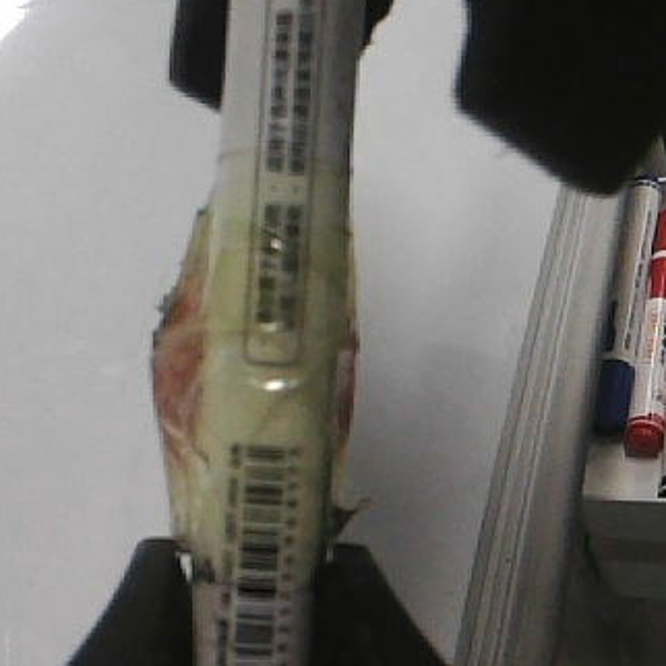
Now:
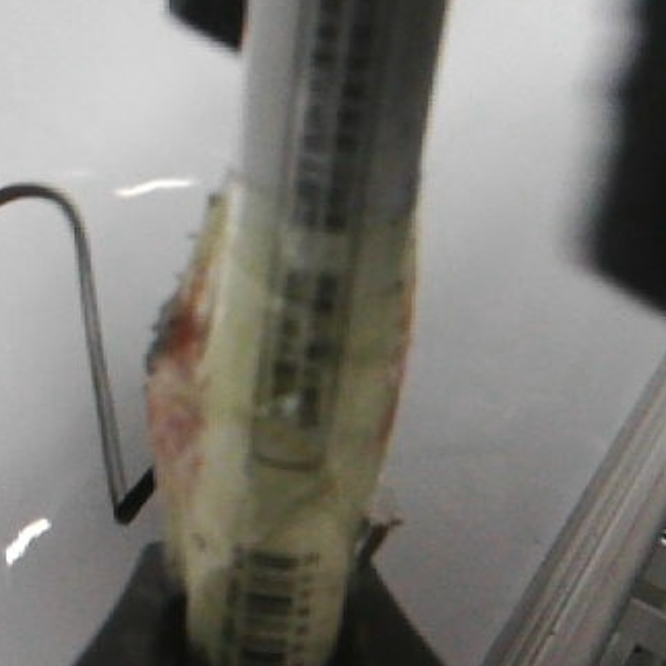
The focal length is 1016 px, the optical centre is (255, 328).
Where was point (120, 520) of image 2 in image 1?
out of view
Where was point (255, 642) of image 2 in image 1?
moved
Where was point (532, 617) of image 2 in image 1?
out of view
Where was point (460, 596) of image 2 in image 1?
out of view
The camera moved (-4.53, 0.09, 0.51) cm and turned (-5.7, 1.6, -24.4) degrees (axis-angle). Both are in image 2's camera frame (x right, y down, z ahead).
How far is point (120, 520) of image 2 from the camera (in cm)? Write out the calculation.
Same point in image 1: out of view, so can't triangulate
Depth: about 16.7 cm
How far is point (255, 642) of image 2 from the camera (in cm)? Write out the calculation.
Same point in image 1: it moved, so can't triangulate
Depth: about 8.8 cm
